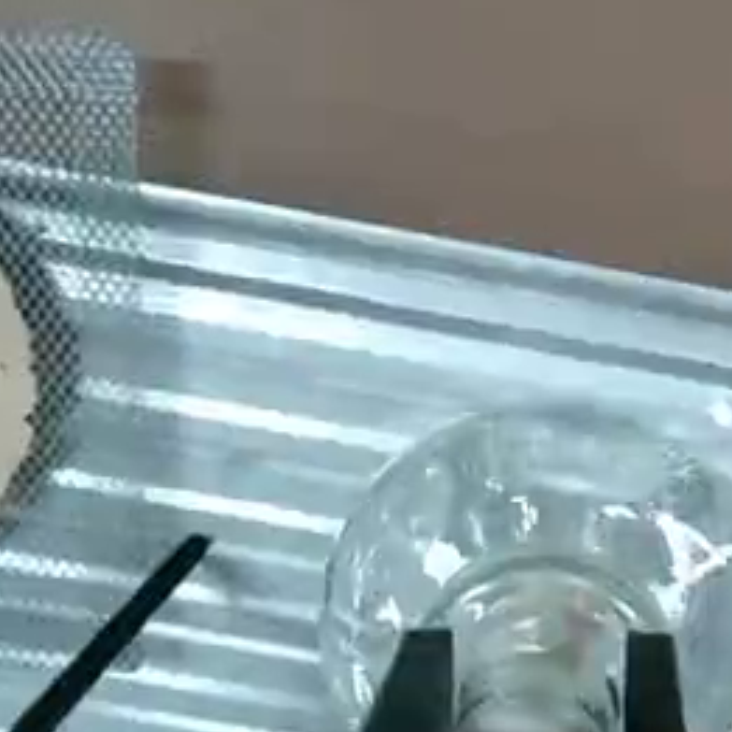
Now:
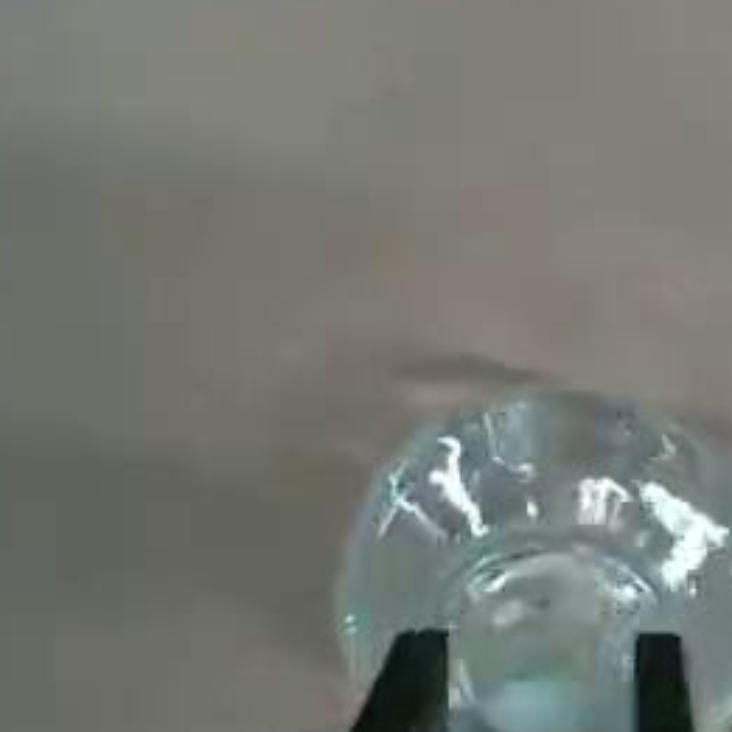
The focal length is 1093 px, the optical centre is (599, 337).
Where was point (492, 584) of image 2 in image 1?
moved
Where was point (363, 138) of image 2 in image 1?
out of view
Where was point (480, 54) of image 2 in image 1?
out of view
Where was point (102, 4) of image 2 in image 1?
out of view
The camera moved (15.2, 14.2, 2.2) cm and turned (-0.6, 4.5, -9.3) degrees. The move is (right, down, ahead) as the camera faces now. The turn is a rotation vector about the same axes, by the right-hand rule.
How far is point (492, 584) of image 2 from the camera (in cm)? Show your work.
In image 1: it moved, so can't triangulate
Estimated depth ≈ 16.7 cm
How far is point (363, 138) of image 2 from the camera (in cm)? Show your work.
In image 1: out of view, so can't triangulate
Estimated depth ≈ 22.4 cm
